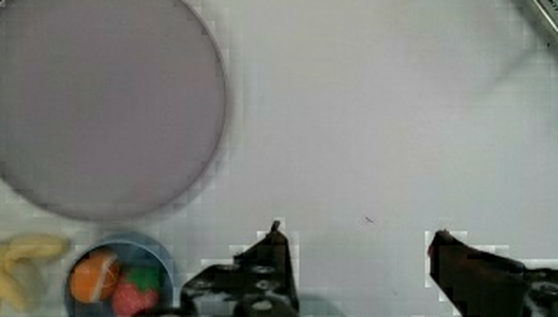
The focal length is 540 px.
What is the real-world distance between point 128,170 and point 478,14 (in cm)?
38.7

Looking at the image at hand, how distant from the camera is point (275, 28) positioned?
0.550 metres

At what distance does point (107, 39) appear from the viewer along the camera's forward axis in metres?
0.533

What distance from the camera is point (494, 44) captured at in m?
0.556

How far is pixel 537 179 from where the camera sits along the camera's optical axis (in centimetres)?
55.3

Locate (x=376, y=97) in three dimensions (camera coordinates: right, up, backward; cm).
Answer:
(9.9, 6.2, -55.3)

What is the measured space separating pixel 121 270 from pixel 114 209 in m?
0.062

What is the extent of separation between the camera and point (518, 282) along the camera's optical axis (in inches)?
5.18

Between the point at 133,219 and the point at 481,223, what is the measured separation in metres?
0.349

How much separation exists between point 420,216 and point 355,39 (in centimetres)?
19.0

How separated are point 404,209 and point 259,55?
0.703 feet

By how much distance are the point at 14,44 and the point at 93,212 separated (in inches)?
7.20

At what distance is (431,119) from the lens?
553mm

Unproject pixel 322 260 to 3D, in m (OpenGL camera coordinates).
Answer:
(0.044, -0.102, -0.547)

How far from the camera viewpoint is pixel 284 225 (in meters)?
0.547

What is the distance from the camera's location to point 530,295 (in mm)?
125

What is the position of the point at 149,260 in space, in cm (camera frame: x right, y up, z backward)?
(-12.8, -10.0, -53.1)

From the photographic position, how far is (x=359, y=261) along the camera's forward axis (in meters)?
0.548
